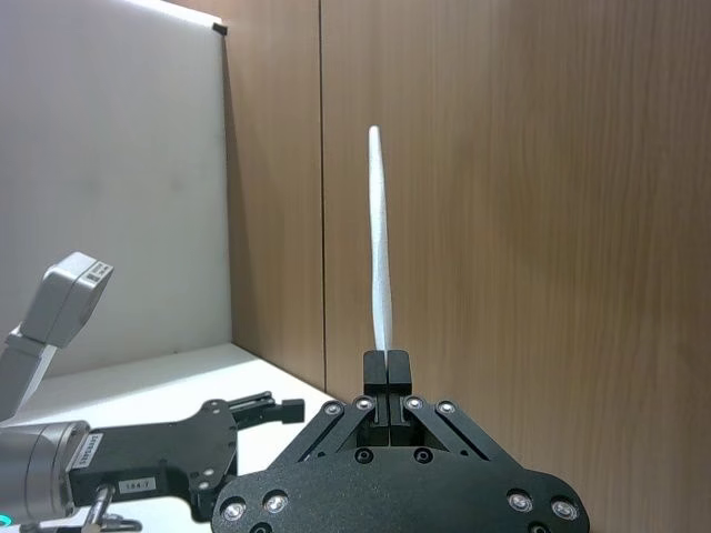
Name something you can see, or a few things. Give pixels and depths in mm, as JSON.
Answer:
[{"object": "pale flat panel", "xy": [112, 167], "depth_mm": 760}]

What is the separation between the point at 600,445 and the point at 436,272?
0.751 feet

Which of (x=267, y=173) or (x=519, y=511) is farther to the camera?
(x=267, y=173)

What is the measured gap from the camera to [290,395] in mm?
668

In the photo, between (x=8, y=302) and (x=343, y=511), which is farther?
(x=8, y=302)

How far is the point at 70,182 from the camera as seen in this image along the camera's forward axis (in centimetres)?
72.1

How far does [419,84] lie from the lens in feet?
1.613

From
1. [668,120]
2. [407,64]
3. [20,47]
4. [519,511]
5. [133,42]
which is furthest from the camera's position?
[133,42]

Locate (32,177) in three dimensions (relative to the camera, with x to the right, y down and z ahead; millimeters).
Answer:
(-517, -143, 688)

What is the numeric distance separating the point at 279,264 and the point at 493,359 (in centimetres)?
44.3

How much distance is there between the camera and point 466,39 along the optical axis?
0.438m

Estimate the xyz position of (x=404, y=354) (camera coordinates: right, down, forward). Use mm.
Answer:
(18, 34, 167)

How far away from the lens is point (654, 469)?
0.340 metres

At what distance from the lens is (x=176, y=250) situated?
0.853 m

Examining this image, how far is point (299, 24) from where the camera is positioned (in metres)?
0.657

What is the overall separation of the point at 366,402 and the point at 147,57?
0.843 metres

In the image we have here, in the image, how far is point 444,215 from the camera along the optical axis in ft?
1.581

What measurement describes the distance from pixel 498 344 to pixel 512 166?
0.584 feet
